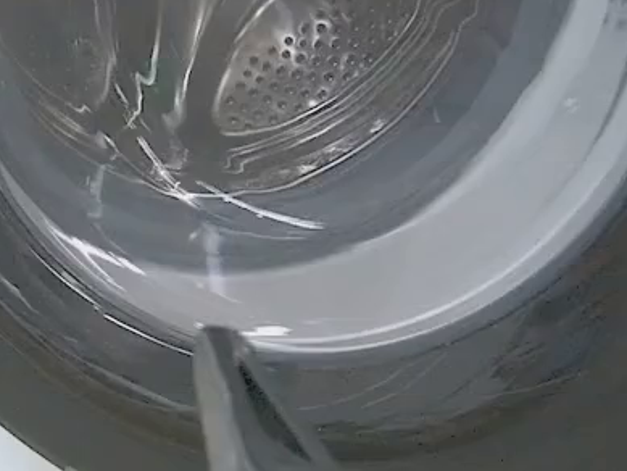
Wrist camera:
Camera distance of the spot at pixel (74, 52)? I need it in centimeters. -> It's about 44.3 centimeters away.
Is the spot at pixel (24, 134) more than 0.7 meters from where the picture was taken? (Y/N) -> N
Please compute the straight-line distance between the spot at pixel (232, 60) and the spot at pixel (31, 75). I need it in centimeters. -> My estimate is 11.5 centimeters.
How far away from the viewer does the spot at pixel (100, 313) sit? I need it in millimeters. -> Depth: 450 millimeters.
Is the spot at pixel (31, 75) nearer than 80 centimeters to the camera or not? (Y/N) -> Y
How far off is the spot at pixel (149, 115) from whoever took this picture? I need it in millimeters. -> Depth: 474 millimeters.
